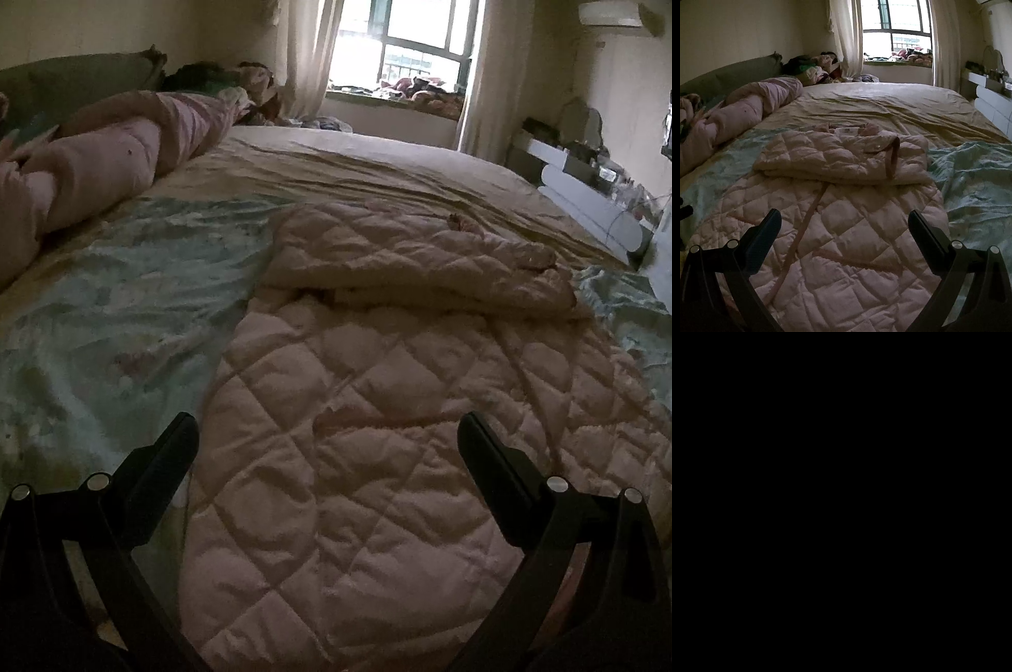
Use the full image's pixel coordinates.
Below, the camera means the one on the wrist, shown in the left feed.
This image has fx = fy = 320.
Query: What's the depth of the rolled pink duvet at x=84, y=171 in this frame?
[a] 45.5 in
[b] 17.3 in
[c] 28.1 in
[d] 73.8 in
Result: [b]
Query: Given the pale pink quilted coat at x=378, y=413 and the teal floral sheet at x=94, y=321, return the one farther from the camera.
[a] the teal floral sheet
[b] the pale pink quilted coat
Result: [a]
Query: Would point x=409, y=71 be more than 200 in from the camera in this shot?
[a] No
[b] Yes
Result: [a]
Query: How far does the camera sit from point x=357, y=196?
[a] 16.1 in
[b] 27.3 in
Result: [b]
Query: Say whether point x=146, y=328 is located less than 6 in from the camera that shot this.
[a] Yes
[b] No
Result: [b]
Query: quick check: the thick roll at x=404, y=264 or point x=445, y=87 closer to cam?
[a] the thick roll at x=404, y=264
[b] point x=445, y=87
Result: [a]
